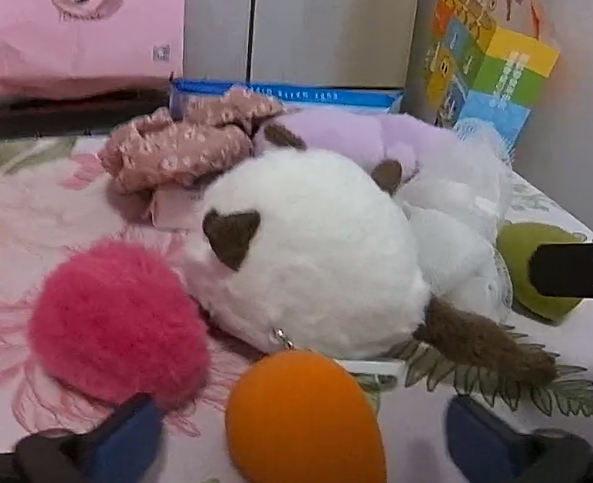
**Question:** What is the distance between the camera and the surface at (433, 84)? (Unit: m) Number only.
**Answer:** 0.898

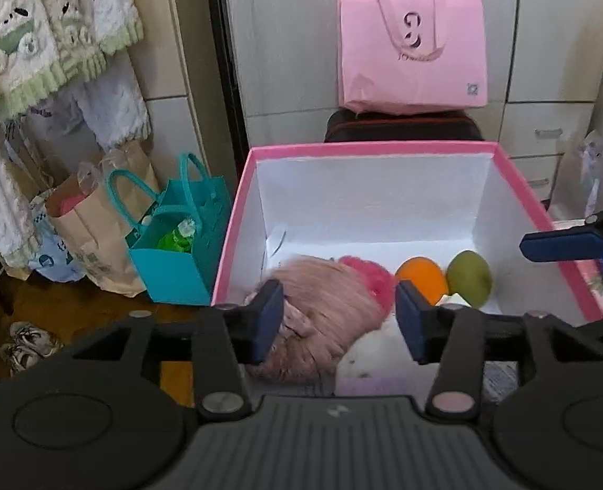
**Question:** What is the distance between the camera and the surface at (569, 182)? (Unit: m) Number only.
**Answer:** 1.008

